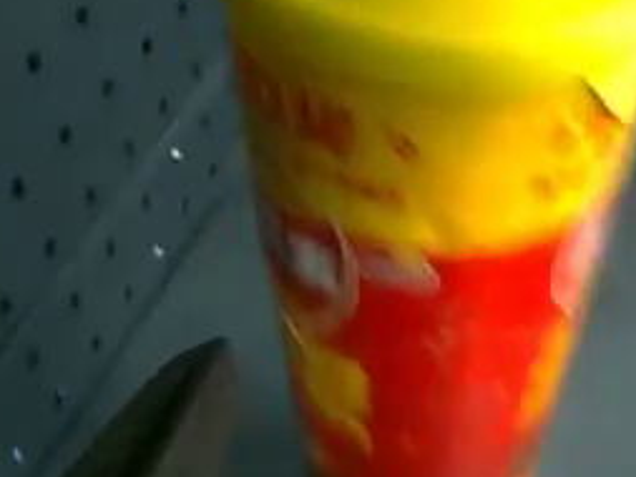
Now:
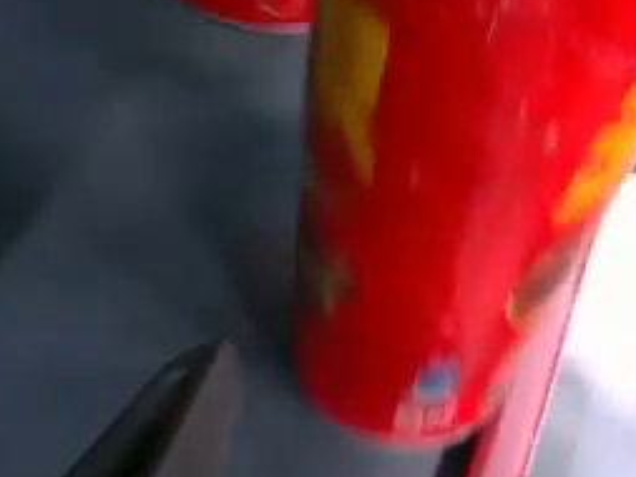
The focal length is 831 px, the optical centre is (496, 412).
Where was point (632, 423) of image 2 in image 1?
out of view
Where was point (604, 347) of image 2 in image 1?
out of view
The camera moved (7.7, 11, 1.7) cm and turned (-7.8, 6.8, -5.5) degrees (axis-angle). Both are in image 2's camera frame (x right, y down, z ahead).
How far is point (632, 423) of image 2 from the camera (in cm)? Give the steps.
Match in image 1: out of view, so can't triangulate
Depth by eye: about 131.1 cm
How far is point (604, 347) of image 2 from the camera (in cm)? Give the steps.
Match in image 1: out of view, so can't triangulate
Depth by eye: about 136.4 cm
